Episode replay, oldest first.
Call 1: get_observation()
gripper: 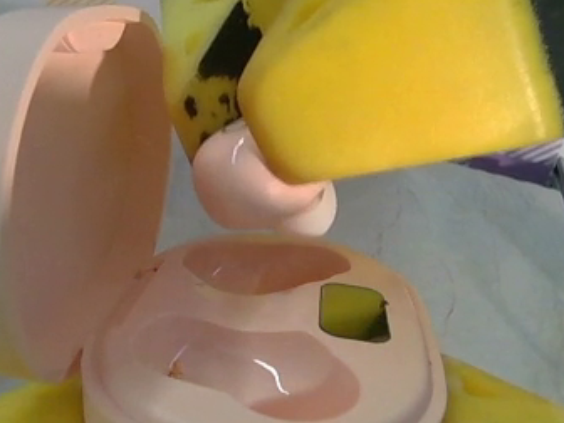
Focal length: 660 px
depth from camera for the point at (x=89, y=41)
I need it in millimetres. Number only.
71

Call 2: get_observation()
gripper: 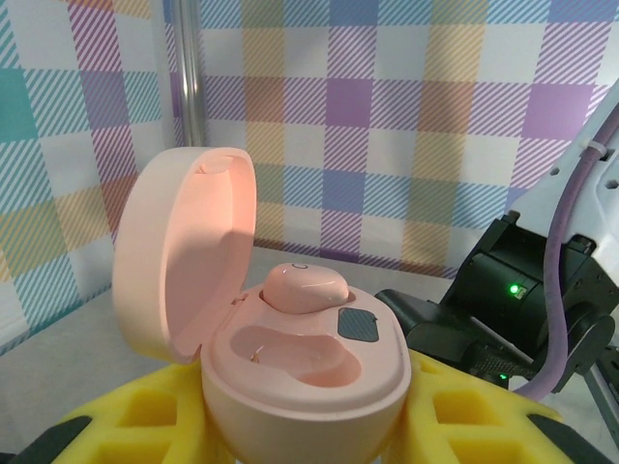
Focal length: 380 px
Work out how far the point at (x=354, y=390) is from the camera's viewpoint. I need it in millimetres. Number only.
58

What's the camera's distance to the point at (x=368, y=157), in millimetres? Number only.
748

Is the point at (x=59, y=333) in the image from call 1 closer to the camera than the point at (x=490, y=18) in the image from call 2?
yep

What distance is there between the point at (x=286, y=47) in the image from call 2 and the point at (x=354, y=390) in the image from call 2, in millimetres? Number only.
768

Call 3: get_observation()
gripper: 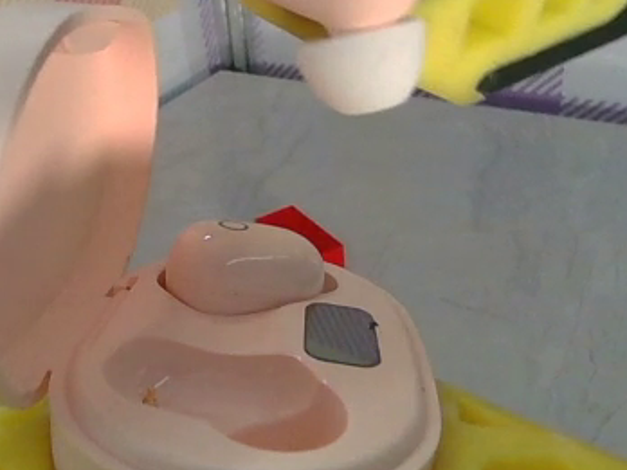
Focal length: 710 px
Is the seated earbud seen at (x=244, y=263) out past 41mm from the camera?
yep

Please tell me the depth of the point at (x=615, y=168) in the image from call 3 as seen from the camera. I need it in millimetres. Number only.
574

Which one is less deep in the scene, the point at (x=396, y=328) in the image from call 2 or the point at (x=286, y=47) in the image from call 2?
point at (x=396, y=328) in the image from call 2

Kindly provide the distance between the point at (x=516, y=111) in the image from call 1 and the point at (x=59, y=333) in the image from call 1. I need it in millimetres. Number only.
59

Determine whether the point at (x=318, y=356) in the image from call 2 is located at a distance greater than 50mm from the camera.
yep

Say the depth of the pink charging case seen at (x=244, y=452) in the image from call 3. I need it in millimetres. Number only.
59

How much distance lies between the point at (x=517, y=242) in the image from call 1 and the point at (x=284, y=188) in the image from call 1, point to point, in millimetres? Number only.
531

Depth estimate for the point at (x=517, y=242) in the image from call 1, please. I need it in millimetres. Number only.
575

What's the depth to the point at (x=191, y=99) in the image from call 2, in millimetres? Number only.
795

